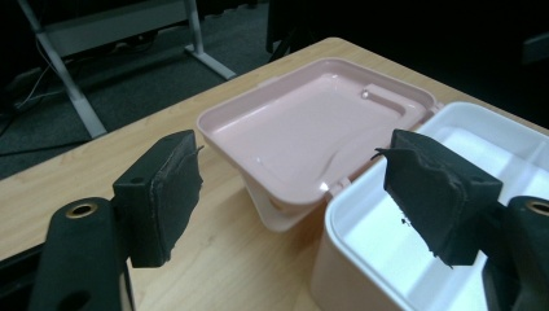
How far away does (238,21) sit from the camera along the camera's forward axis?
2255 mm

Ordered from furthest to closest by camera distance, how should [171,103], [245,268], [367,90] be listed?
[171,103] → [367,90] → [245,268]

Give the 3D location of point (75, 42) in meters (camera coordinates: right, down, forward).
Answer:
(-0.975, -0.557, 1.372)

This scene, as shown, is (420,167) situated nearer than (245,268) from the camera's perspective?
Yes

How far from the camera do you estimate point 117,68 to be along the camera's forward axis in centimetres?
175.0

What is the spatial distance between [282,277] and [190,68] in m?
1.721

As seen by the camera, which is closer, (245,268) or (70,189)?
(245,268)

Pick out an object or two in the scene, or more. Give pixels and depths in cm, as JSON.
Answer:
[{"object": "lid", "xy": [311, 123], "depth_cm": 30.1}]

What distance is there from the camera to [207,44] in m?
1.961

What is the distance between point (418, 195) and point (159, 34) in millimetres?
2349

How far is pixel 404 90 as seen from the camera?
313mm

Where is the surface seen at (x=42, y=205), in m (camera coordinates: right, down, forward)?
(-0.275, 0.060, 0.331)

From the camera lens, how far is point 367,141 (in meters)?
0.272

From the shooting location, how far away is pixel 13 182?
1.160 feet

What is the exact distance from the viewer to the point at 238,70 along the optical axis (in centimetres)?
174.1

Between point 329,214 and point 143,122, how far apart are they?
35.9 centimetres

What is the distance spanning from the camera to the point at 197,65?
1.791 meters

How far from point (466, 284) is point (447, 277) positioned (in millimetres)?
13
